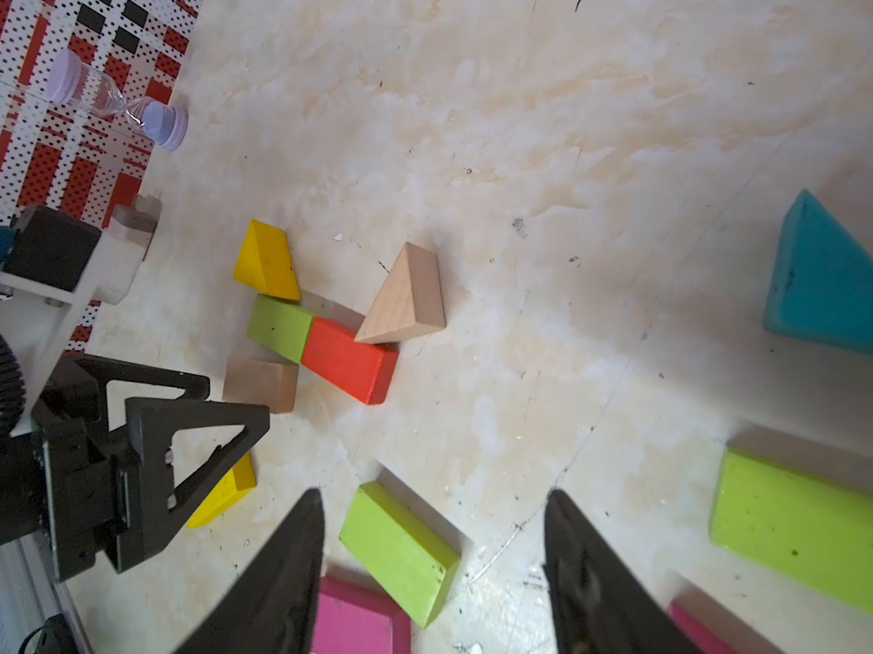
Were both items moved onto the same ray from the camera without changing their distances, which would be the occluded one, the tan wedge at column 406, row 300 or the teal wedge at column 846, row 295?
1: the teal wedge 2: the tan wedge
2
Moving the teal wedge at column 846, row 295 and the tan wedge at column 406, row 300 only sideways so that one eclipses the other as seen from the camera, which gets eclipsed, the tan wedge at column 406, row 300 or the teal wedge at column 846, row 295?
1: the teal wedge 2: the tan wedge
2
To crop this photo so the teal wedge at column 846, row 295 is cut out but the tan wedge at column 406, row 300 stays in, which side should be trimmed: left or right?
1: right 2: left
1
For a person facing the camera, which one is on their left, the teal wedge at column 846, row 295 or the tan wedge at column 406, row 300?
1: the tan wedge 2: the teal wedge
2
